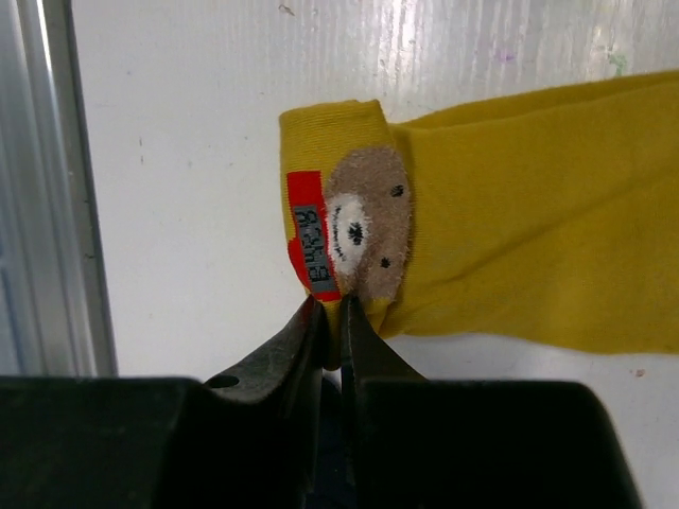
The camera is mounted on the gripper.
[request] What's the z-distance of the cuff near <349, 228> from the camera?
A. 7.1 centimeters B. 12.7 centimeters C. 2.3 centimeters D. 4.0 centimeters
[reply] B
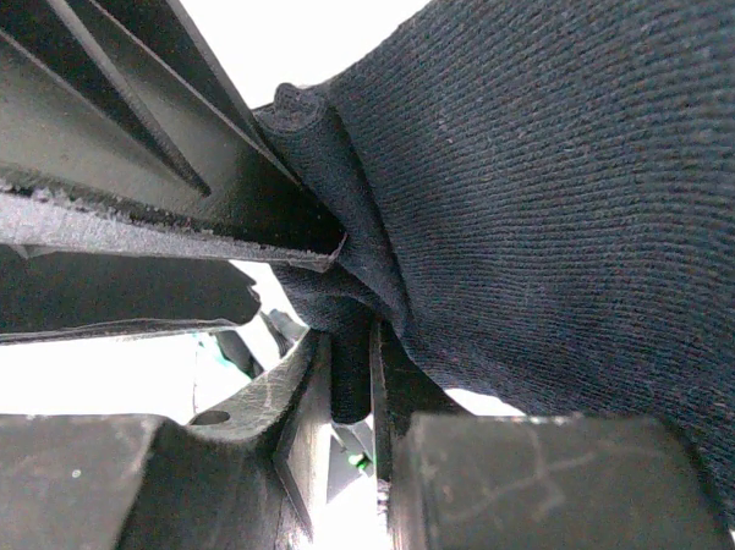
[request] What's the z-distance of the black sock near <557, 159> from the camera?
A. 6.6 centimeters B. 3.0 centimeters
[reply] A
